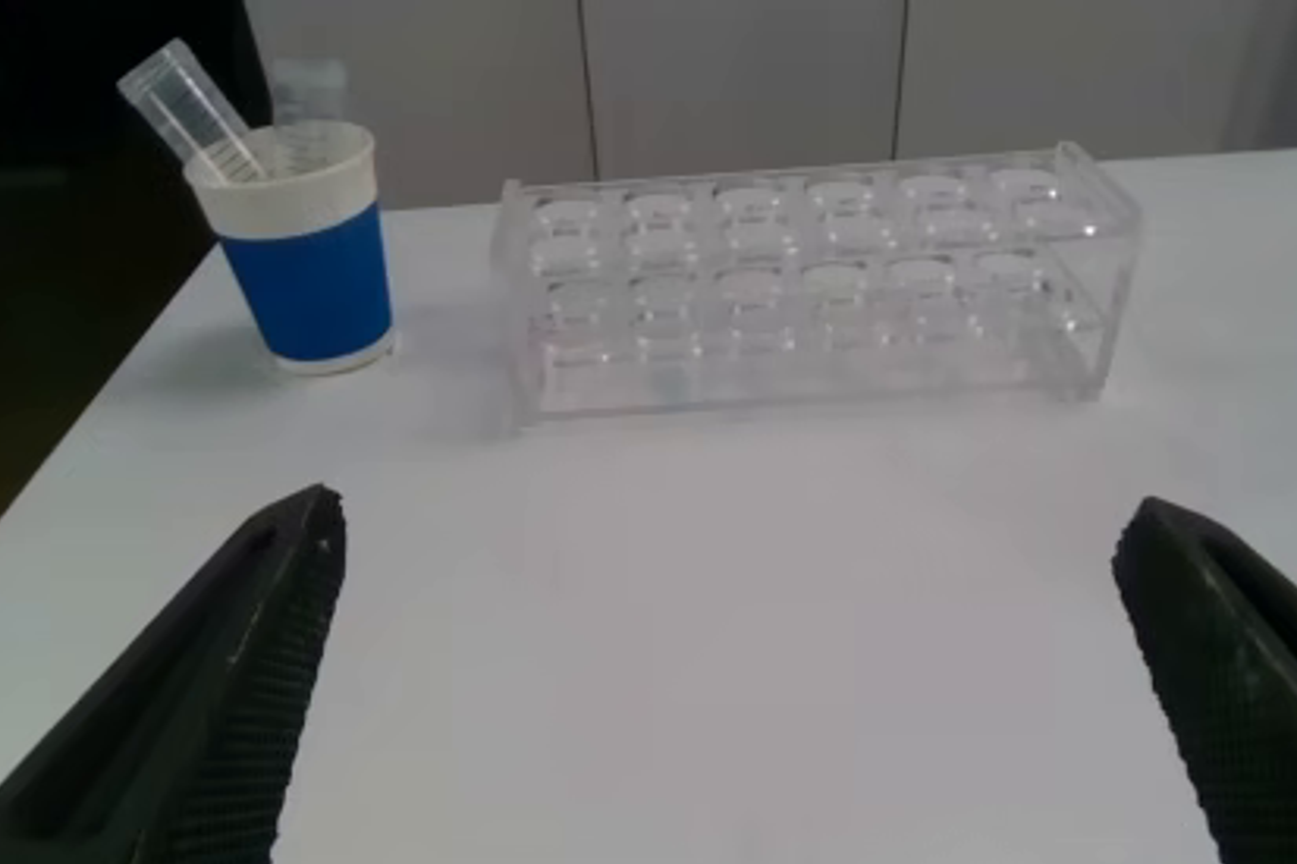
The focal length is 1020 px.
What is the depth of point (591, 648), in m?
0.32
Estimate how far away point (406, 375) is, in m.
0.46
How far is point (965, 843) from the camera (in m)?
0.26
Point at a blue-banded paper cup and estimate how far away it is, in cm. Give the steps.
Location: (293, 224)
Edges: (284, 177), (336, 371)
Apparent size = √((336 − 284)² + (371 − 177)²) = 201 px
Actual size ≈ 8.8 cm
Depth = focal length × actual size / apparent size = 1020 × 8.8 / 201 = 44.7 cm
